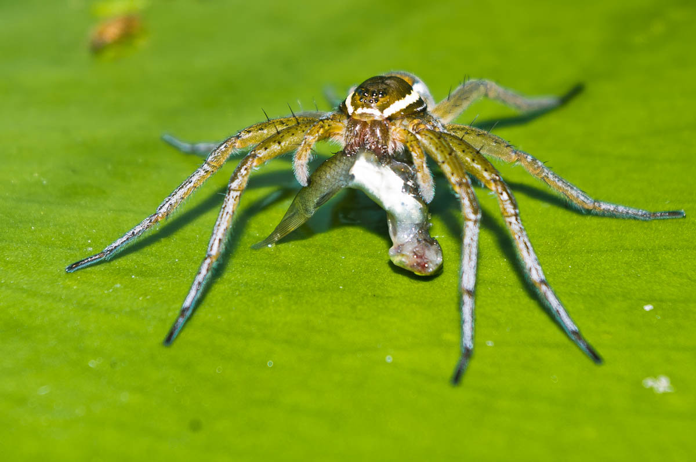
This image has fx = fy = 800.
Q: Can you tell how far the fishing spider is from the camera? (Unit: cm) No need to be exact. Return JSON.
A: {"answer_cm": 8}
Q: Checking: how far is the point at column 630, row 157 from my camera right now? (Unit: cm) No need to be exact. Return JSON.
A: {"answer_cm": 9}
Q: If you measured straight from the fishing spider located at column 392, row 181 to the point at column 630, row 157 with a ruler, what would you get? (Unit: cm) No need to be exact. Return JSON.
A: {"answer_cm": 3}
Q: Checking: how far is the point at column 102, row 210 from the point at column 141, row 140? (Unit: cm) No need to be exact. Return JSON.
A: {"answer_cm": 2}
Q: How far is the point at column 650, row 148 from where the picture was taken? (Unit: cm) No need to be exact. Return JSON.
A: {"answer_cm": 9}
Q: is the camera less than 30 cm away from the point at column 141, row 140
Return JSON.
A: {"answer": true}
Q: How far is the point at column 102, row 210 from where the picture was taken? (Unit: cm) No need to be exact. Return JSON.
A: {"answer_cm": 9}
